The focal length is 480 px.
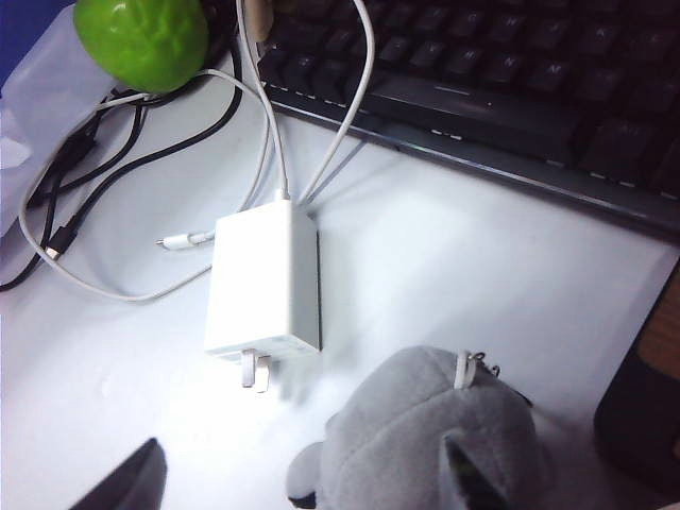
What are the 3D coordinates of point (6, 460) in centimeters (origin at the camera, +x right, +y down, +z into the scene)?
(-19.3, 11.8, 27.3)

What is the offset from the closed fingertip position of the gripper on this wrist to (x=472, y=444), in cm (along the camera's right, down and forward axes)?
(3.9, 0.9, 2.1)

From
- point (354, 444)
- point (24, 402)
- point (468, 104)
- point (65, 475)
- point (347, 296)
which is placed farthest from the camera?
point (24, 402)

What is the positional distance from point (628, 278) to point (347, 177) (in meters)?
0.139

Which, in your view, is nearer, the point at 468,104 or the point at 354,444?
the point at 354,444

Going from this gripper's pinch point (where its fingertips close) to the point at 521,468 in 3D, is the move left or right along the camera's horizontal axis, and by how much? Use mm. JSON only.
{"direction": "right", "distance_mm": 51}

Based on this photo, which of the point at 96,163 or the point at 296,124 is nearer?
the point at 296,124

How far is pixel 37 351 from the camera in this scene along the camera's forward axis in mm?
302

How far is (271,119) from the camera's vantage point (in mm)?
279

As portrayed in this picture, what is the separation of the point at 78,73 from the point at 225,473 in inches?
11.92

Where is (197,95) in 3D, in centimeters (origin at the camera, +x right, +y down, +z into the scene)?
(-10.7, -11.4, 34.9)

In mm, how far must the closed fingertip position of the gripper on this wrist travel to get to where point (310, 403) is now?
120

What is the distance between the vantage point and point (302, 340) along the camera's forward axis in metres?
0.206

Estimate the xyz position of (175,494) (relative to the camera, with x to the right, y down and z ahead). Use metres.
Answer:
(-0.077, 0.109, 0.220)

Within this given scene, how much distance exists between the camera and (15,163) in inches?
13.60

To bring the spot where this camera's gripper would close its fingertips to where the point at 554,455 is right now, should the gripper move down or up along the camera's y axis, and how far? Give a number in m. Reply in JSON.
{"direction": "down", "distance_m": 0.032}

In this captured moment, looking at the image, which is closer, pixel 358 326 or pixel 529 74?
pixel 529 74

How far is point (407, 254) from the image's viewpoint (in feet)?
0.735

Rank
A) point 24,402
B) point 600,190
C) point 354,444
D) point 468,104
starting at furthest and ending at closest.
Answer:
point 24,402 > point 468,104 > point 600,190 > point 354,444

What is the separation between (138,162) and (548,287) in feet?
0.914

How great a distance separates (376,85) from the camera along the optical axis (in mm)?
227

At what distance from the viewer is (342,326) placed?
222mm

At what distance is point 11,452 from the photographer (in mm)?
275

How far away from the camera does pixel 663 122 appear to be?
160 mm

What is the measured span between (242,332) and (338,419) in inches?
3.26

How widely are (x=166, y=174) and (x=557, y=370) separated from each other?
26.4 centimetres

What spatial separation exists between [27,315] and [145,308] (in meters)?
0.106
